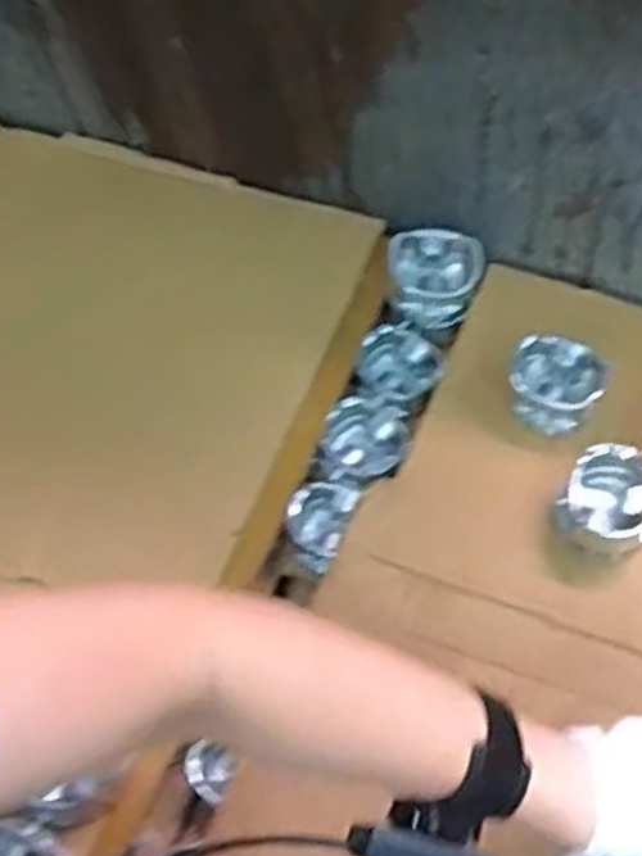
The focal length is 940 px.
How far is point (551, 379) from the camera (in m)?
0.750
